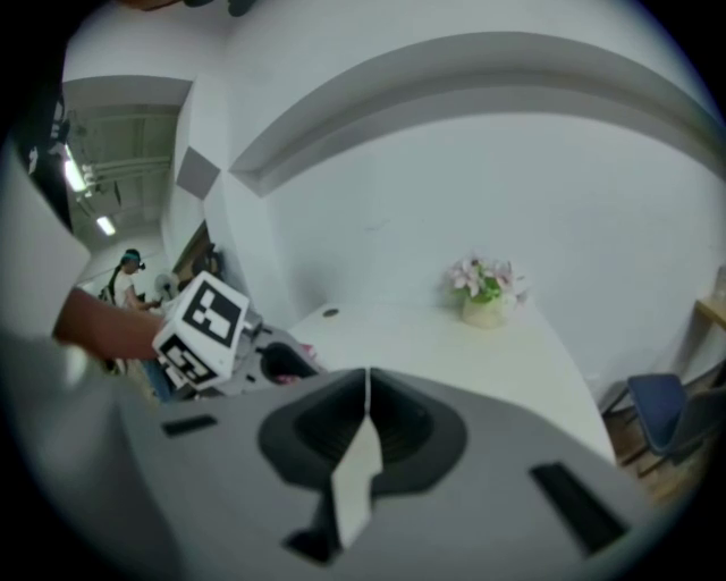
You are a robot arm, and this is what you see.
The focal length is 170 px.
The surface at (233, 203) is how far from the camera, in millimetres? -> 626
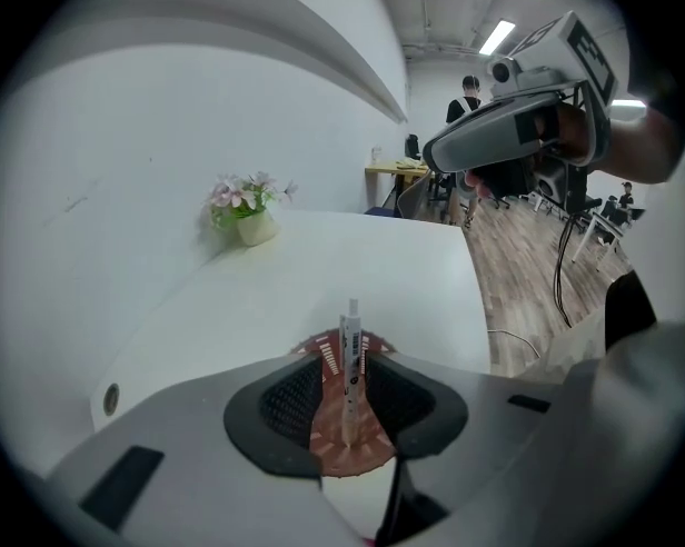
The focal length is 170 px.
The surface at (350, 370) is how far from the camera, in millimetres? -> 103
